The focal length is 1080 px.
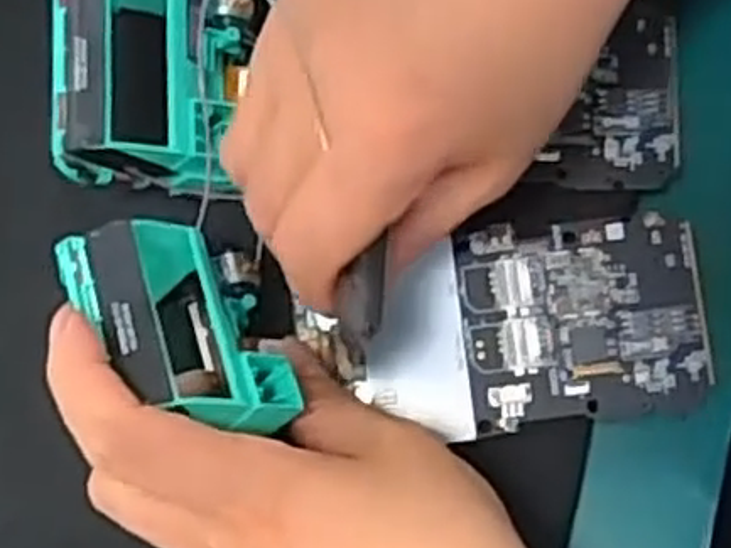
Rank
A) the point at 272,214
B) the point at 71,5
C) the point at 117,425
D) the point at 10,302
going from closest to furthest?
the point at 117,425 < the point at 272,214 < the point at 71,5 < the point at 10,302

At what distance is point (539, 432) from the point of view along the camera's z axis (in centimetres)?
33.9

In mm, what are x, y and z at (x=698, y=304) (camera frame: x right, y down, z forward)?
(107, 10, 338)

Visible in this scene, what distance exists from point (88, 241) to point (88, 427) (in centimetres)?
6.3

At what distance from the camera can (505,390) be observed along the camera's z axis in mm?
339

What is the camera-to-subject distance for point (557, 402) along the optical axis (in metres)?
0.338

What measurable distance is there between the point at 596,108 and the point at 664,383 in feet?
0.311

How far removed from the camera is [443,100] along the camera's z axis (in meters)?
0.272

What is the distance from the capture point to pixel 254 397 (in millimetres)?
302

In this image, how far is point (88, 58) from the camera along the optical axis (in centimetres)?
33.0

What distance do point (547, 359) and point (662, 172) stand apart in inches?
2.94

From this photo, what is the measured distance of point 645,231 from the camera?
1.132 feet

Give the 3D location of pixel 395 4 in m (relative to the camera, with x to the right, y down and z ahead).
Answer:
(0.008, -0.069, 0.283)

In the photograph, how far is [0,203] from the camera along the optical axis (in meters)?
0.393

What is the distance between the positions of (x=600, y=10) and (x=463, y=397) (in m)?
0.128

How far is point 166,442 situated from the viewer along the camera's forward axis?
0.275 metres

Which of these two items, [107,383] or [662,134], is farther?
[662,134]

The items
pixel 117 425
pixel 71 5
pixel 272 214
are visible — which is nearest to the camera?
pixel 117 425

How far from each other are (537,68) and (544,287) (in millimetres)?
86

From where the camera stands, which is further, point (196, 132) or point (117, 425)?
point (196, 132)

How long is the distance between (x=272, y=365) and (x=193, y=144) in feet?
0.235

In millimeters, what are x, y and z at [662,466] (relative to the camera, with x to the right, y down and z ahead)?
(99, 64, 350)
